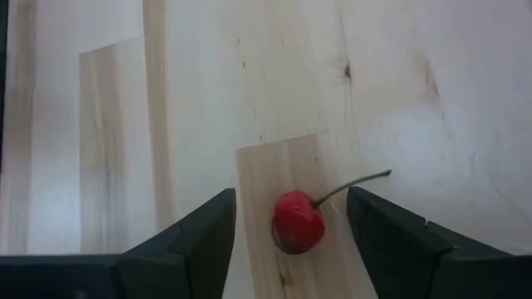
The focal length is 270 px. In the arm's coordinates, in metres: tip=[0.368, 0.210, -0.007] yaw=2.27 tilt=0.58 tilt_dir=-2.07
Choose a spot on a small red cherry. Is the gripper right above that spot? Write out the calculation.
Small red cherry: at (297, 220)
Going straight down, the gripper lands at: (292, 197)
Gap right in the image ≈ 0.003 m
Gap up in the image ≈ -0.009 m
Image right, in the arm's axes = (cos(yaw), sin(yaw)) = (cos(2.27), sin(2.27)) = (-0.644, 0.765)
Image up, in the arm's axes = (-sin(yaw), cos(yaw)) = (-0.765, -0.644)
Move = gap right × image right + gap up × image up = 0.003 × (-0.644, 0.765) + (-0.009) × (-0.765, -0.644) = (0.005, 0.008) m
New position = tip + move = (0.368, 0.210) + (0.005, 0.008) = (0.373, 0.218) m
Distance to move = √(0.005² + 0.008²) = 0.009 m
Lined up (within 0.02 m)? 0.009 < 0.02, so yes
